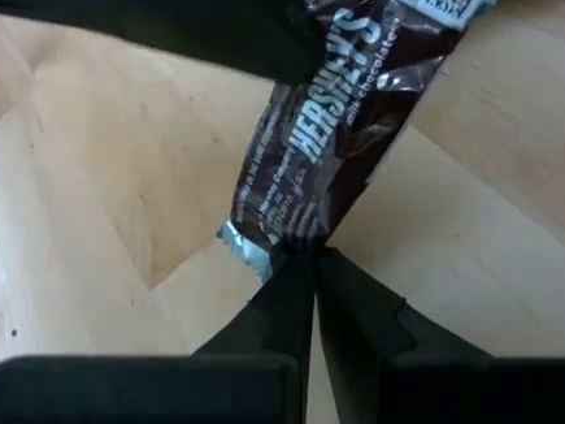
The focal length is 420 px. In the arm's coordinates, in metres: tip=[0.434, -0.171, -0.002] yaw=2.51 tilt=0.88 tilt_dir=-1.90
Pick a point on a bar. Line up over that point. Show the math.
Bar: at (338, 111)
Going straight down, the gripper lands at: (315, 267)
Error right in the image ≈ 0.015 m
Error up in the image ≈ 0.021 m
Image right, in the arm's axes = (cos(yaw), sin(yaw)) = (cos(2.51), sin(2.51)) = (-0.807, 0.590)
Image up, in the arm's axes = (-sin(yaw), cos(yaw)) = (-0.590, -0.807)
Move = error right · image right + error up · image up = 0.015 · (-0.807, 0.590) + 0.021 · (-0.590, -0.807) = (-0.024, -0.008) m
Goal = tip + move = (0.434, -0.171) + (-0.024, -0.008) = (0.410, -0.179) m
Length of the move = √((-0.024)² + (-0.008)²) = 0.025 m
Lined up before the move (within 0.02 m)? 0.025 ≥ 0.02, so no
